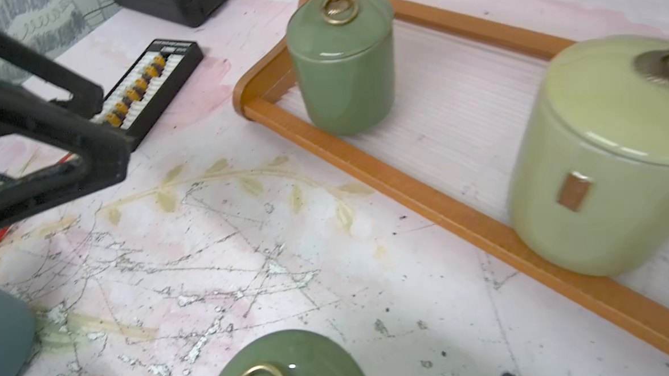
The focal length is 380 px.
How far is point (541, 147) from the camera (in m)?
0.181
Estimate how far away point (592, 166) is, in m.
0.161
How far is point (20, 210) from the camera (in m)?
0.130
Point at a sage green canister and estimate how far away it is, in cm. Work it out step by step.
Location: (342, 25)
Edges: (292, 61), (393, 60)
Span in the image = sqrt((393 - 292)^2 + (61 - 60)^2) = 101 px
Real span ≈ 7.0 cm
Depth = focal length * real span / span in the image = 380 * 7.0 / 101 = 26.3 cm
